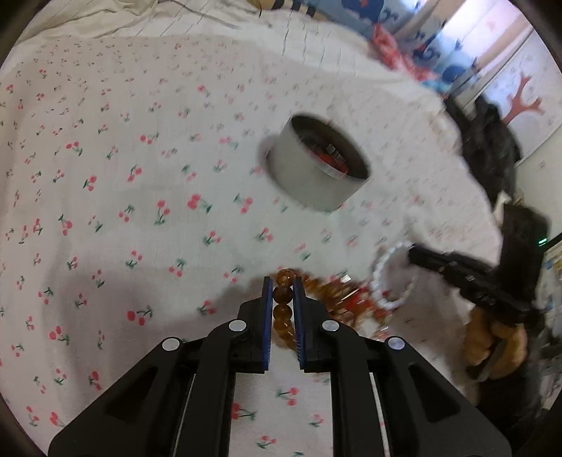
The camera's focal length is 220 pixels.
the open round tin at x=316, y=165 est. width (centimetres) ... 9
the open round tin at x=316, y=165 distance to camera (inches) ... 7
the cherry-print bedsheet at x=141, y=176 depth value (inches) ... 6
